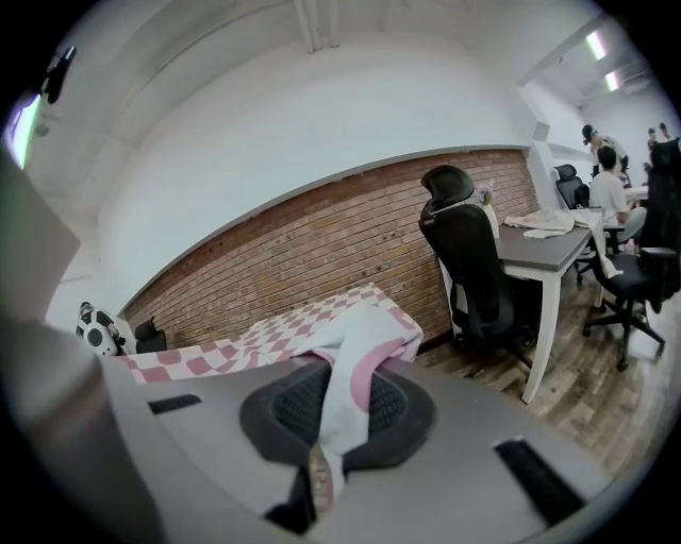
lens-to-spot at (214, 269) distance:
44.0 inches
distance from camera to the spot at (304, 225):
42.3 inches
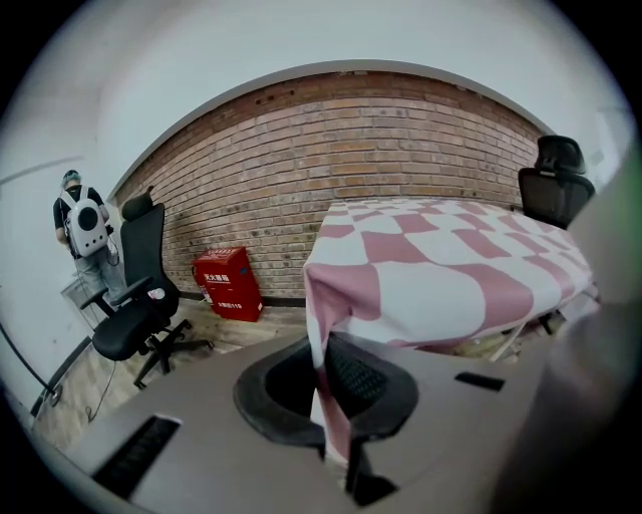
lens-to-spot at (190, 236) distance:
40.2 inches
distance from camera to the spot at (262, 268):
42.0 inches
